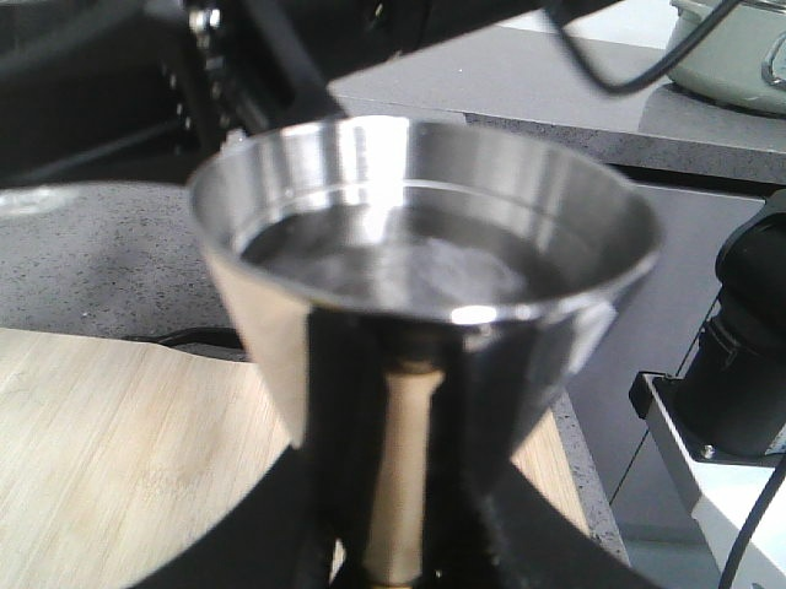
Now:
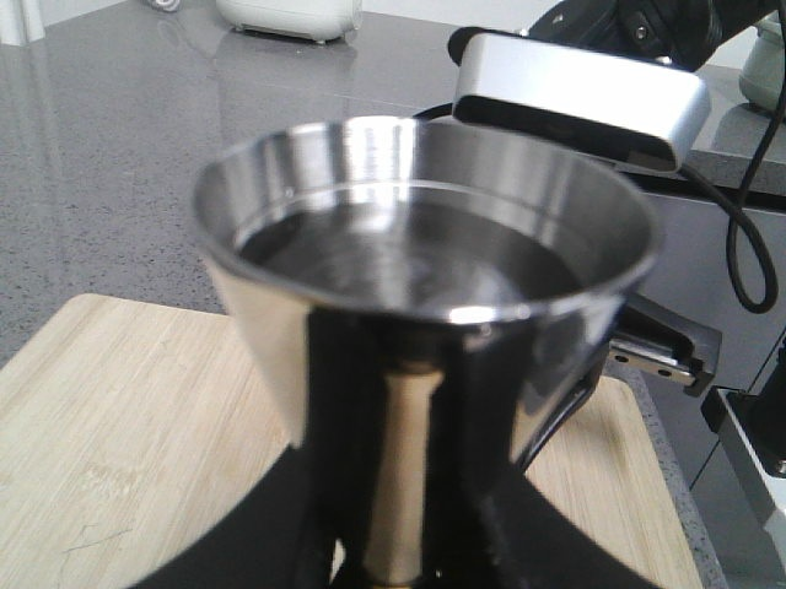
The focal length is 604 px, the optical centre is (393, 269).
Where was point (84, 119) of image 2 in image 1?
out of view
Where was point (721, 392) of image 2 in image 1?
[647, 377]
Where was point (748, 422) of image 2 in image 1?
[674, 407]
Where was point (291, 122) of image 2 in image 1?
hidden
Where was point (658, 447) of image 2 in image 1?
[574, 451]
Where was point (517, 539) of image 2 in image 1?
on the gripper
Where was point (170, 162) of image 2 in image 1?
hidden
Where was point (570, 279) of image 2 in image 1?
moved
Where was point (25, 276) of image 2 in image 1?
out of view
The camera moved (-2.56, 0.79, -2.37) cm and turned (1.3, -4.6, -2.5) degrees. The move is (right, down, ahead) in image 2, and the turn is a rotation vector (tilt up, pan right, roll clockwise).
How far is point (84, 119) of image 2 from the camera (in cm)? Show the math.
In image 1: out of view, so can't triangulate
Depth ~ 52.2 cm
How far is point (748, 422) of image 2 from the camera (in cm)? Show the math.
In image 1: (674, 407)
Lens distortion: small
Corrected for the turn = (674, 407) rotated by (-1.3, 4.6, 2.5) degrees = (730, 441)
Disparity in y = 441 - 422 = 19 px
Pixels from centre = 441 - 269 = 172 px
Depth = (focal length * move down - pixels from centre * move ahead) / disparity = (604 * 0.79 - 172 * (-2.37)) / 19 = (477.16 - (-407.64)) / 19 = 884.8 / 19 = 46.6 cm
